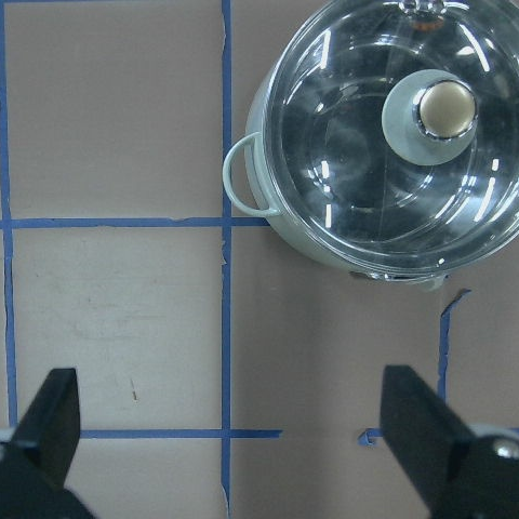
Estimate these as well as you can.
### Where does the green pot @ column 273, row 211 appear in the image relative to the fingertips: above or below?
above

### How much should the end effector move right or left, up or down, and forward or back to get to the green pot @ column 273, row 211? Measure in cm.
right 4.9, up 2.2, forward 27.5

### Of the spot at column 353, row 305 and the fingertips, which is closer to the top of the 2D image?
the spot at column 353, row 305

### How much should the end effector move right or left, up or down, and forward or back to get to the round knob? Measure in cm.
right 15.4, up 9.9, forward 21.2

